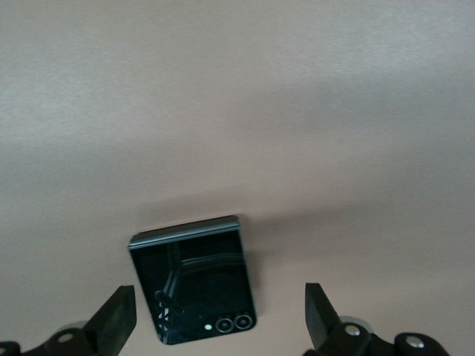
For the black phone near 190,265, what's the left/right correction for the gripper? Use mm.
Left 21 mm.
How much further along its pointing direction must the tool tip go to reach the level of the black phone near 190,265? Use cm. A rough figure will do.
~2 cm.
